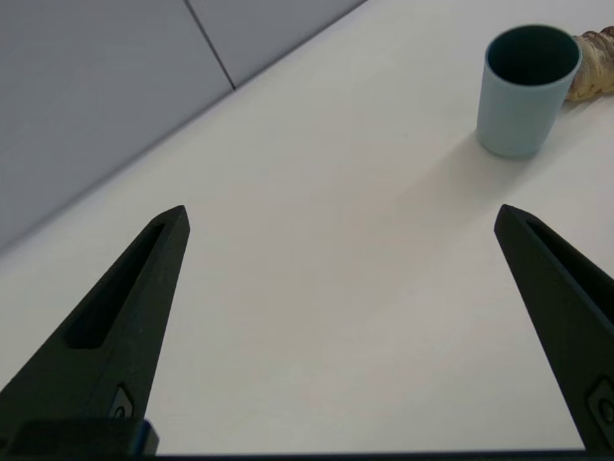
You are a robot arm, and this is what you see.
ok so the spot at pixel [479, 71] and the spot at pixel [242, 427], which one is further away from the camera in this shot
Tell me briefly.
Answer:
I'd go with the spot at pixel [479, 71].
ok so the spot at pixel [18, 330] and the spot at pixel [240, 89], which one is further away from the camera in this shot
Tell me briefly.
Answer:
I'd go with the spot at pixel [240, 89].
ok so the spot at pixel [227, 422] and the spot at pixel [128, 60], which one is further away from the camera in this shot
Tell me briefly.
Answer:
I'd go with the spot at pixel [128, 60].
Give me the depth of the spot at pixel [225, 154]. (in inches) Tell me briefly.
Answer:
I'd estimate 20 inches.
